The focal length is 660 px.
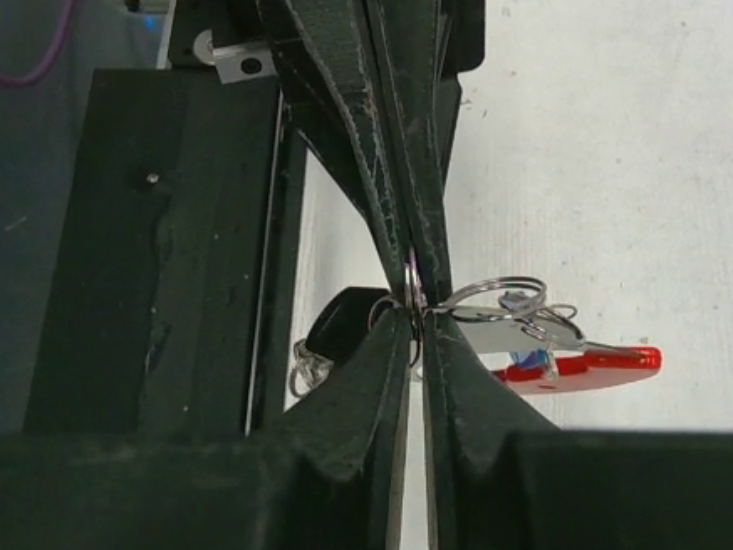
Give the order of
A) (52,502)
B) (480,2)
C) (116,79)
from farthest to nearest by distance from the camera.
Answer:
(116,79), (480,2), (52,502)

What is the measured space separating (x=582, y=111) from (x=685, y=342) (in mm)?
172

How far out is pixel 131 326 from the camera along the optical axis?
0.436 meters

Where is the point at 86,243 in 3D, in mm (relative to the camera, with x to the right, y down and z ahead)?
(-184, -21, 455)

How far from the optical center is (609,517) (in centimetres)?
3.0

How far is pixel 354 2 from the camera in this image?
0.136 metres

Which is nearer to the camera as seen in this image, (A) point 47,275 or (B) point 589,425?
(B) point 589,425

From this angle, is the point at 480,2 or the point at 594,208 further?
the point at 594,208

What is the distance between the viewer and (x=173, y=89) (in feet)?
1.578

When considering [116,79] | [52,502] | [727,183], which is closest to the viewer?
[52,502]

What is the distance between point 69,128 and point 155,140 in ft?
0.212

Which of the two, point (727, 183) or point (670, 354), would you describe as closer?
point (670, 354)

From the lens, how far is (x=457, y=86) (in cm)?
18.9

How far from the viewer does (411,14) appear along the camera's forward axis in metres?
0.136

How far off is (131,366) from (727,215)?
39.7 cm

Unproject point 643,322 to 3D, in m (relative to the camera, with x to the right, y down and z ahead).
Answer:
(0.175, 0.030, 0.404)

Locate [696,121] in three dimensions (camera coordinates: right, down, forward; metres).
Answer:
(0.231, -0.107, 0.437)

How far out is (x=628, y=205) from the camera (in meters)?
0.425

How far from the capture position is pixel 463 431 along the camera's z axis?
0.080m

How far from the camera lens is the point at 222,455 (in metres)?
0.034

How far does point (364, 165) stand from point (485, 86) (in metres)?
0.349

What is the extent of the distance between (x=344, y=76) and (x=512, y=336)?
2.70 inches

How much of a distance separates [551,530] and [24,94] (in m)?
0.547
